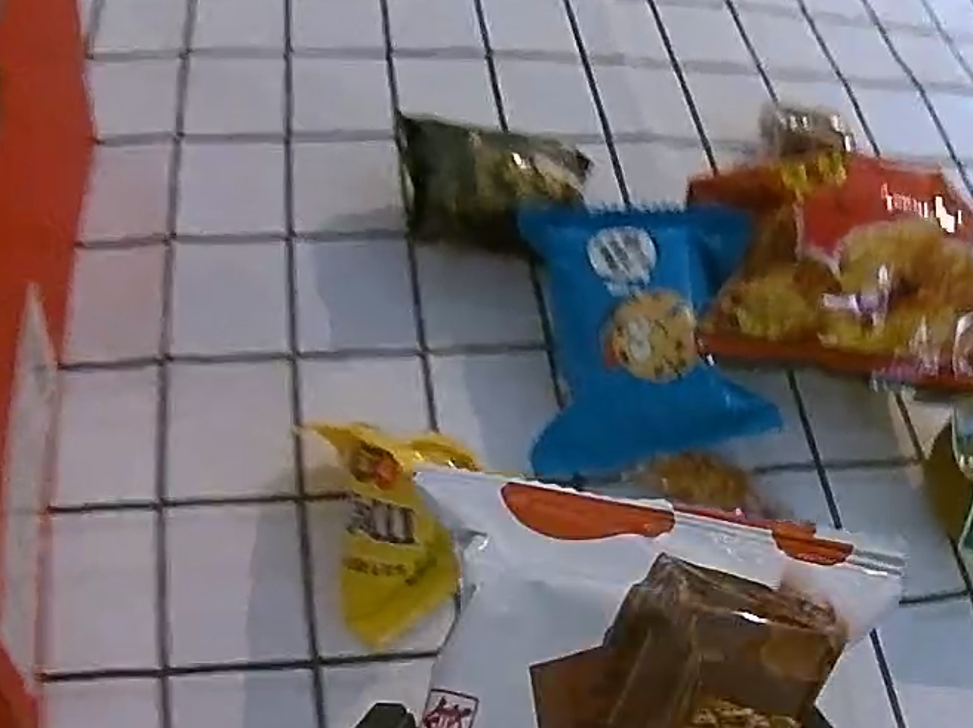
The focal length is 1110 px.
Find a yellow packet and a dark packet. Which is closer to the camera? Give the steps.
Yellow packet: at (382, 530), depth ≈ 26.0 cm
Dark packet: at (479, 175), depth ≈ 31.9 cm
Comparison: 26.0 < 31.9
Closer to the camera: yellow packet
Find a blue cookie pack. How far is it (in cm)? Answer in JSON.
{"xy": [634, 338], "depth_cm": 29.2}
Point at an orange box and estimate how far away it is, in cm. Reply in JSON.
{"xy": [12, 308], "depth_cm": 22.9}
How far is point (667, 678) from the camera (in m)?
0.133
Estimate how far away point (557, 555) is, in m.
0.142
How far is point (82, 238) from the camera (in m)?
0.314
